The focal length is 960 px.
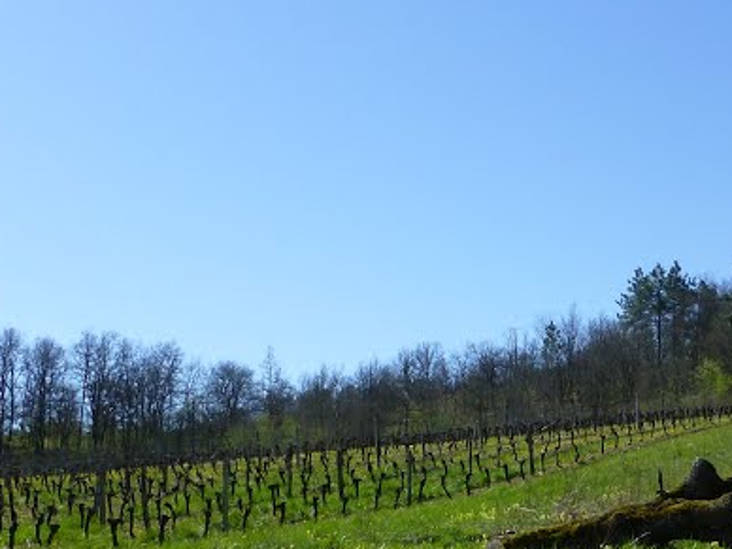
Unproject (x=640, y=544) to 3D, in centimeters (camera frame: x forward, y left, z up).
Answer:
(1372, -413, -406)

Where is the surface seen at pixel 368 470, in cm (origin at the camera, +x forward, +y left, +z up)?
(4185, -24, -862)

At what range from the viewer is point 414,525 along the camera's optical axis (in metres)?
21.8

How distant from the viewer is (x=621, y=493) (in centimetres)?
2294

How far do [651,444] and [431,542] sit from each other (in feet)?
89.4

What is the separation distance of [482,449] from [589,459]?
11.3m

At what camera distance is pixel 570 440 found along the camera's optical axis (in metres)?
53.6

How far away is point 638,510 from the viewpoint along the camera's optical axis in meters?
14.5

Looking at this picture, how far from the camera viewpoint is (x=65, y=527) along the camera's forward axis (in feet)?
104

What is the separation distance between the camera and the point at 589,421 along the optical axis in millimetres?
62766

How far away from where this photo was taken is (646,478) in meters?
26.6

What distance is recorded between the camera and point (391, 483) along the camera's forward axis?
38.2 m

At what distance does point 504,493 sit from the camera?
28155 mm

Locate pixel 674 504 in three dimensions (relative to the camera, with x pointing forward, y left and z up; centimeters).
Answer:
(1414, -479, -356)

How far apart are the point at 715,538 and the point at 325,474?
27735 millimetres

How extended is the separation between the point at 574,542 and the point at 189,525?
18671 mm
